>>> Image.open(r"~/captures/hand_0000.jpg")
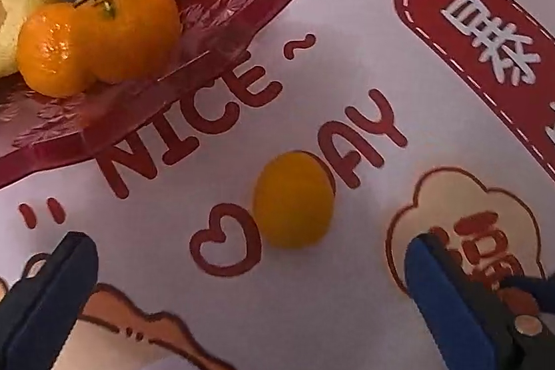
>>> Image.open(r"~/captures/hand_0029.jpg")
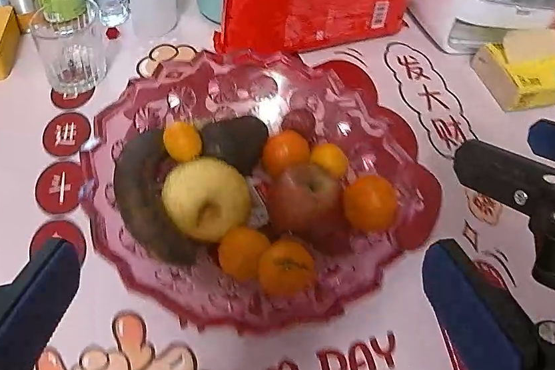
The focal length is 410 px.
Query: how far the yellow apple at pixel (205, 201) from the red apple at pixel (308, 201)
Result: 79 mm
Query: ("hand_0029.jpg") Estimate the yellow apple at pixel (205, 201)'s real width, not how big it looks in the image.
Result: 66 mm
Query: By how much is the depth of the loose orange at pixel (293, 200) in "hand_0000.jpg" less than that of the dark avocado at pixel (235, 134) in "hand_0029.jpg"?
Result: 218 mm
